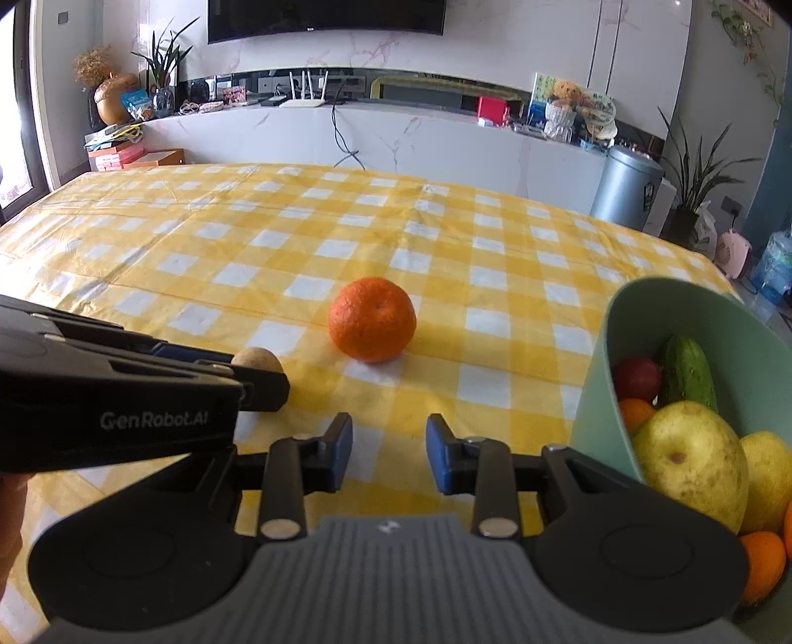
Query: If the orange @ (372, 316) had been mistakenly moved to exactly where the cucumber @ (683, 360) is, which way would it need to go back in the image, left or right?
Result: left
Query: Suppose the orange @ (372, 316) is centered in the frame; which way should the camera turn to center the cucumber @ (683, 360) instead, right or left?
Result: right
